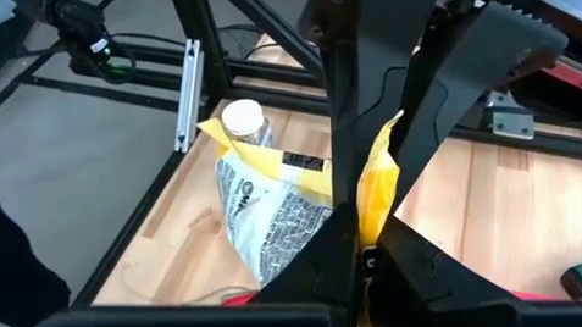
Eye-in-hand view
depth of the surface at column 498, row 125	49.0 centimeters
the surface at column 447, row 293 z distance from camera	5.9 centimeters
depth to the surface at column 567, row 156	47.5 centimeters
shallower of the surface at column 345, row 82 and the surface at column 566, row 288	the surface at column 345, row 82
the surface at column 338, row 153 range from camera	12.0 centimeters
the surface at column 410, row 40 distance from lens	10.7 centimeters
